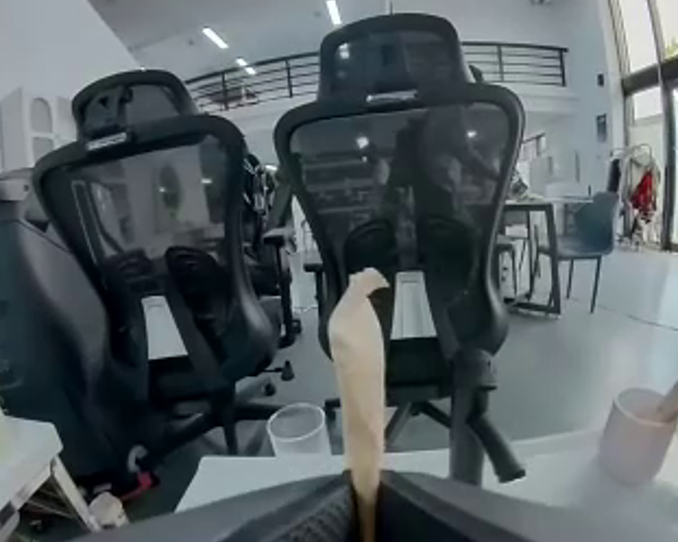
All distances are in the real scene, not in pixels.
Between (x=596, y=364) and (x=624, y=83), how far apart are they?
5.17 meters

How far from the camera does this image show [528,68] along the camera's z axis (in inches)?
191.63

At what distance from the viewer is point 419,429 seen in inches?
41.09

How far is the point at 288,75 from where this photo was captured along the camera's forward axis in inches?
214.65

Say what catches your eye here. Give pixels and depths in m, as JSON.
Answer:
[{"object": "narrow tan paper packet", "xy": [360, 379], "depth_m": 0.088}]

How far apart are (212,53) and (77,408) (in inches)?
253.76

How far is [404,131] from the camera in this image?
2.091 feet

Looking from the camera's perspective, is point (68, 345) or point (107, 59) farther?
point (107, 59)

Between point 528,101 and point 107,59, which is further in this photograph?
point 528,101

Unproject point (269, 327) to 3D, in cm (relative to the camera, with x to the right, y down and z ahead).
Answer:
(-18.7, 15.0, 86.0)

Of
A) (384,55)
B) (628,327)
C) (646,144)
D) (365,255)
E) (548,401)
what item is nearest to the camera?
(384,55)

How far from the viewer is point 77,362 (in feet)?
2.57

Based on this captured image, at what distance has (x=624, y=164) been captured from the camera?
3681 millimetres

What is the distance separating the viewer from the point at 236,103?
5.71 metres

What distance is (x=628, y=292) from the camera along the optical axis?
2.18 meters

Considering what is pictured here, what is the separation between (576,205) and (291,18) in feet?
18.09

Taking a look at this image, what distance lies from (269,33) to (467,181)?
243.24 inches

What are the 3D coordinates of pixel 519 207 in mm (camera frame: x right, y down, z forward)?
(1120, -415, 1884)
